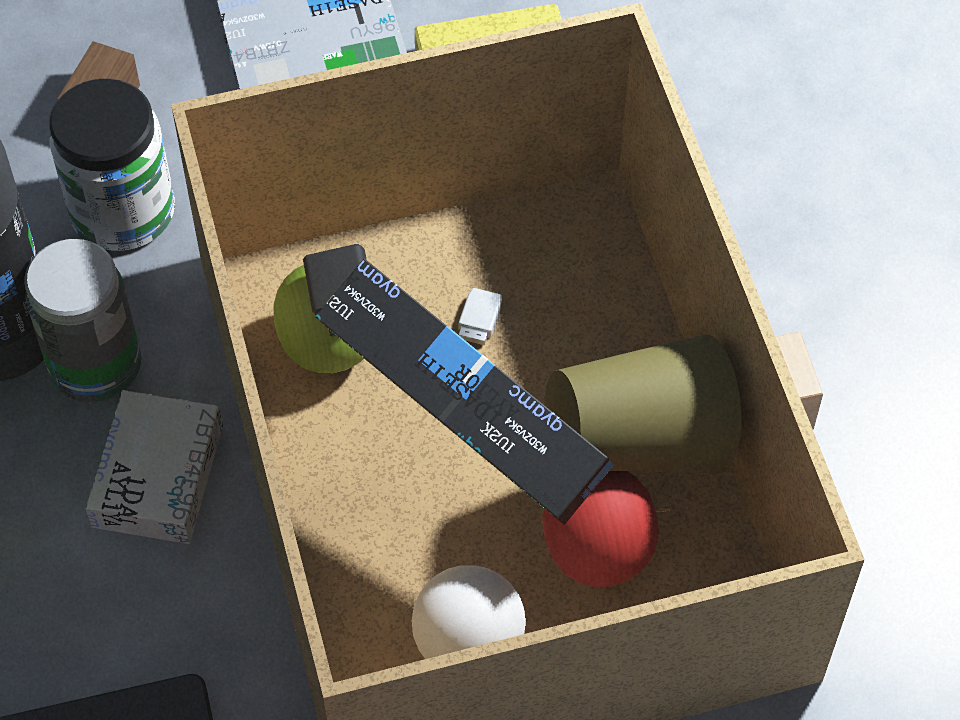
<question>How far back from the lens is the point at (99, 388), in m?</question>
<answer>1.4 metres</answer>
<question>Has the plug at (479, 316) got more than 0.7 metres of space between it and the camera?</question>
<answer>yes</answer>
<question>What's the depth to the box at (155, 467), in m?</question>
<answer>1.4 metres</answer>
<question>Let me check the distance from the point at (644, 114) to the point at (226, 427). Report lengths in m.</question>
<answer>0.3 metres</answer>
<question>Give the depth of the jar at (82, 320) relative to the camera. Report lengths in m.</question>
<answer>1.4 metres</answer>
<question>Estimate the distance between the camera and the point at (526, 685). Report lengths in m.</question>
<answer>1.2 metres</answer>
